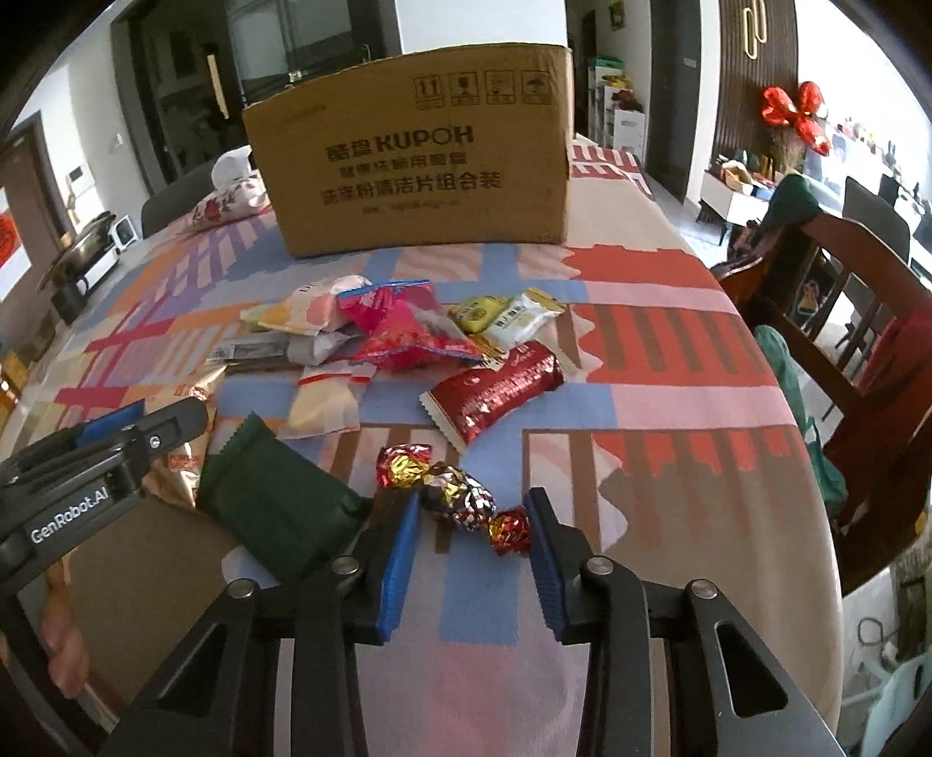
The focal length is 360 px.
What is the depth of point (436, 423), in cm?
14.7
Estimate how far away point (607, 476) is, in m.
0.130
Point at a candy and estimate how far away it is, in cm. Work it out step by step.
Pixel: (402, 466)
Edge pixels: (376, 465), (430, 465)
Apparent span = 430 - 376 = 54 px
Actual span ≈ 2.0 cm
Depth = focal length × actual span / apparent span = 360 × 2.0 / 54 = 13.3 cm
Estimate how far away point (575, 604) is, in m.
0.065
